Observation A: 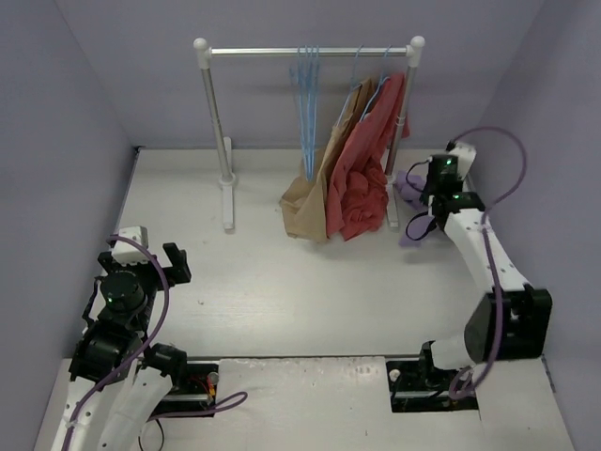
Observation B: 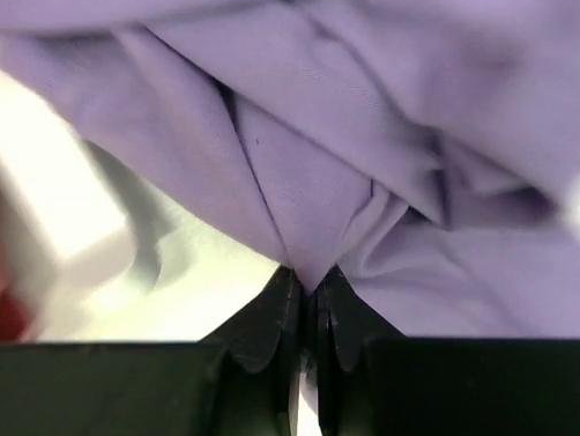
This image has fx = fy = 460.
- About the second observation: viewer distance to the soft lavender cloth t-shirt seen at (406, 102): 144 mm.
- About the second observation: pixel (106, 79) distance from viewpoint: 148 mm.
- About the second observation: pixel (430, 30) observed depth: 140 mm.
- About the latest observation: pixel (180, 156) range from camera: 152 mm.
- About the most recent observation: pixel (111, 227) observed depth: 166 mm.
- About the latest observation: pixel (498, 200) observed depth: 164 mm.
